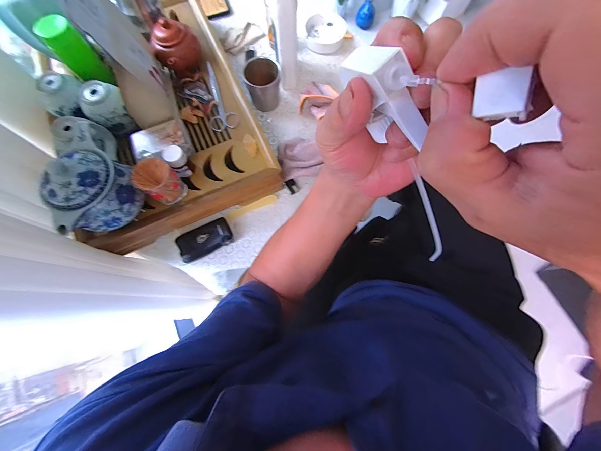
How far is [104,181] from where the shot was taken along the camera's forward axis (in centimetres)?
32.3

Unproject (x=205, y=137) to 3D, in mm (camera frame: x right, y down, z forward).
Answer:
(-165, -153, 442)

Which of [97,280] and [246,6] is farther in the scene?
[246,6]

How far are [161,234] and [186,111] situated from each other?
0.713 feet

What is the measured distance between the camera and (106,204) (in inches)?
13.09

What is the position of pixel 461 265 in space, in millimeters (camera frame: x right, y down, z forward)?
(306, 76, 485)

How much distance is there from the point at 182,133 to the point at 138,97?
0.070 m

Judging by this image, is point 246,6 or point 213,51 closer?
point 213,51

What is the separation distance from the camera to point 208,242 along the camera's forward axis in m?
0.421

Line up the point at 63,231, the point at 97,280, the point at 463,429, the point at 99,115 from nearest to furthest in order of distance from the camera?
the point at 463,429 < the point at 63,231 < the point at 97,280 < the point at 99,115

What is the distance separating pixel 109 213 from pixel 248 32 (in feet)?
1.614

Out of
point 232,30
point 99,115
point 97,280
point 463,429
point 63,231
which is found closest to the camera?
point 463,429

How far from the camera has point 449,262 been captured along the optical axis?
50.0 centimetres

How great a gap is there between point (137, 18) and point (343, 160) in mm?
503

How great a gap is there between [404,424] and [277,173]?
344 mm

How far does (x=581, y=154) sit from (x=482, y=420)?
254 mm

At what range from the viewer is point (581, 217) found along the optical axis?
80mm

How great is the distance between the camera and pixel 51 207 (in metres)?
0.313

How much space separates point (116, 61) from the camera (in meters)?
0.300

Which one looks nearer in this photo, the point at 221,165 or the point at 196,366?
the point at 196,366

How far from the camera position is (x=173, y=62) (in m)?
0.433

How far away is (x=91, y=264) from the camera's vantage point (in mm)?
334

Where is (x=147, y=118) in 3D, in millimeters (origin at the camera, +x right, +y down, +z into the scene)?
(-240, -168, 400)
